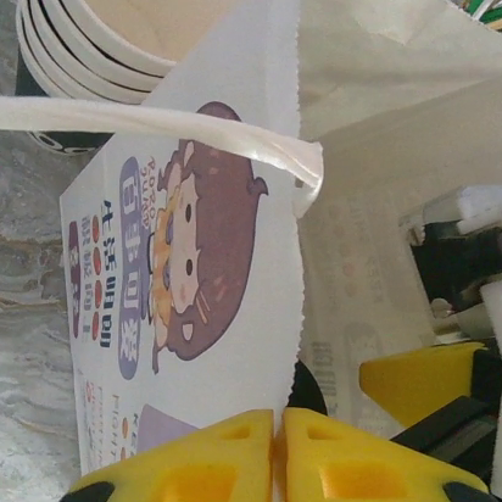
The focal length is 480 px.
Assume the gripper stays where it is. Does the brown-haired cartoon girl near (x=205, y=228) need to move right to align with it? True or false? true
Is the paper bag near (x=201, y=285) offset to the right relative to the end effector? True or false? false
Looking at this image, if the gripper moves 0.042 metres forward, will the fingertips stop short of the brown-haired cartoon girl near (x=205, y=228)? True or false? true
